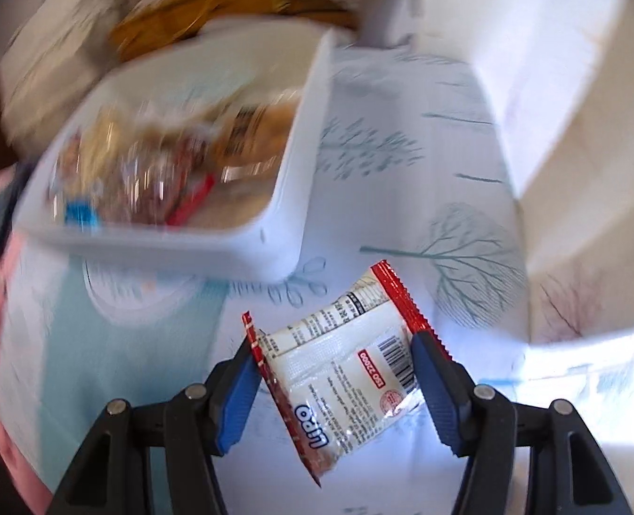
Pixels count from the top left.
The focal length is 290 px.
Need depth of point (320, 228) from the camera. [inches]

8.6 inches

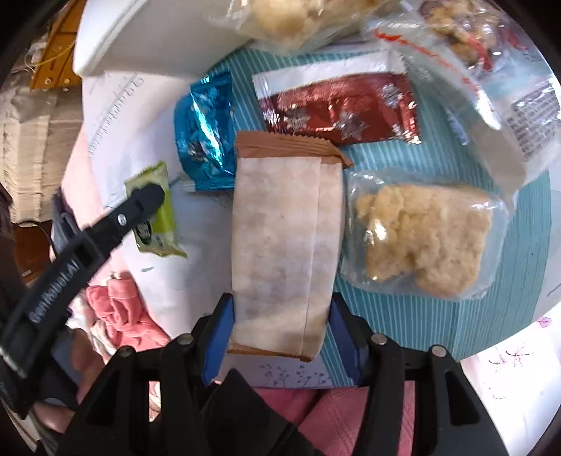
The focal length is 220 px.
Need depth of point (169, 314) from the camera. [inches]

8.0 inches

